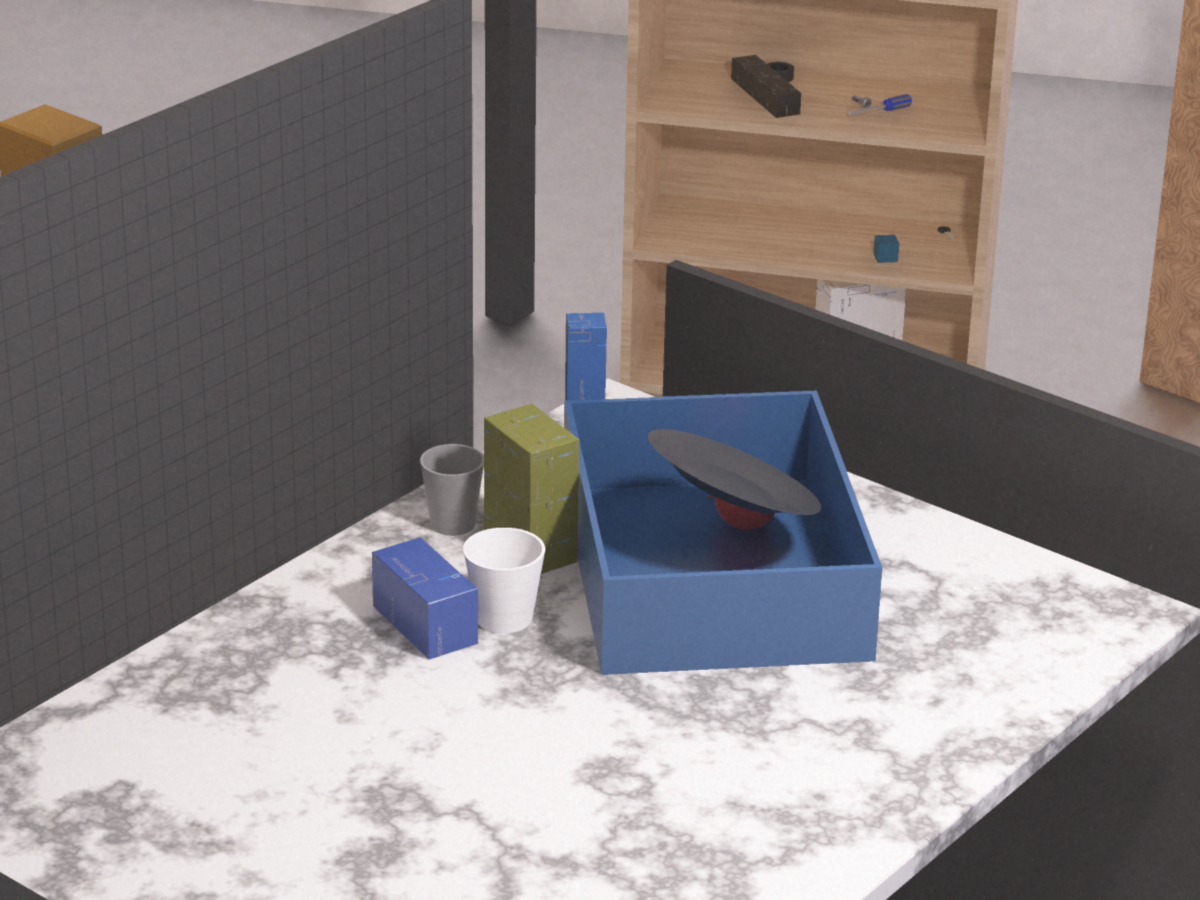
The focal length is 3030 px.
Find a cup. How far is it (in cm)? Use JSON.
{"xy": [504, 576], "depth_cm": 327.9}
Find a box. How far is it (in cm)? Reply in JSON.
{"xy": [425, 598], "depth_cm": 325.3}
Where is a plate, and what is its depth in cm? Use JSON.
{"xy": [733, 474], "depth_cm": 346.4}
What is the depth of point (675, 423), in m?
3.572
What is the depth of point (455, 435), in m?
4.041
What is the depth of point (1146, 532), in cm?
357.2
